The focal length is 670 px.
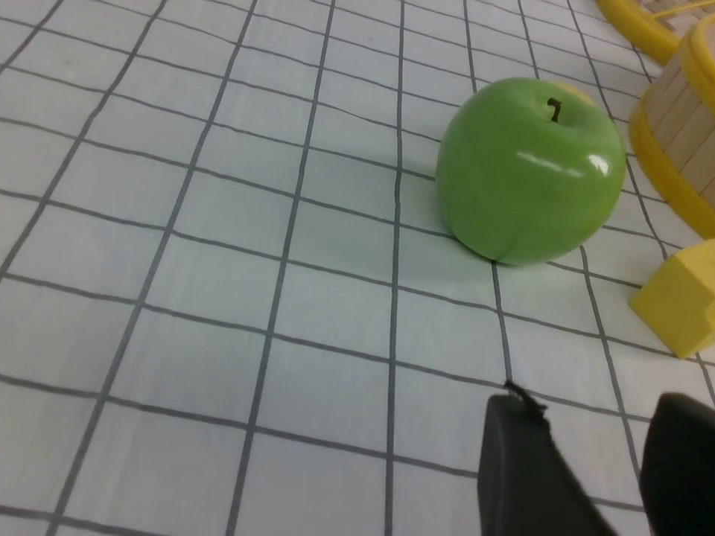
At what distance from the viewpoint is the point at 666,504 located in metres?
0.107

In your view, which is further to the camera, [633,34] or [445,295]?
[633,34]

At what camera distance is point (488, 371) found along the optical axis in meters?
0.276

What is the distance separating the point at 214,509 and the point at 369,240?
0.143 meters

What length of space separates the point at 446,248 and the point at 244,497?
15.7cm

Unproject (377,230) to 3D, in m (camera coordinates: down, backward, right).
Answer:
(-0.018, -0.314, 0.010)

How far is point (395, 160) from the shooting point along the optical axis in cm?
35.5

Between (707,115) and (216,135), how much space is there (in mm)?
266

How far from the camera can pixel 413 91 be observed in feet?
1.341

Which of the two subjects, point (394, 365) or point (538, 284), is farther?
point (538, 284)

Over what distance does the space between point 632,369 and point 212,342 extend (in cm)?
18.4

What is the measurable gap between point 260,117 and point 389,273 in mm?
114

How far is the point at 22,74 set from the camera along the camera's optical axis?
31.4cm

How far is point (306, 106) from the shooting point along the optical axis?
366 millimetres

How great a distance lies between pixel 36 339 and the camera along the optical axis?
224 millimetres

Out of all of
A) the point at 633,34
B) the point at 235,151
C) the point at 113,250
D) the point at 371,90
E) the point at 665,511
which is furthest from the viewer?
the point at 633,34

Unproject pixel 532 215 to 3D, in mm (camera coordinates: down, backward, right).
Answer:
(-22, -289, 74)

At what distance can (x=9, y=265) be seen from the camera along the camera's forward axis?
0.790 feet

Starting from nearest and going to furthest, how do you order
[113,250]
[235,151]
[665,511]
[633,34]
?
1. [665,511]
2. [113,250]
3. [235,151]
4. [633,34]

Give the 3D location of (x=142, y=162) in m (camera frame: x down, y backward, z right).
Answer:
(-0.047, -0.297, -0.096)

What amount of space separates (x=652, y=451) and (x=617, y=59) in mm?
484

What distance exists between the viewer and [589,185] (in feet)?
0.930
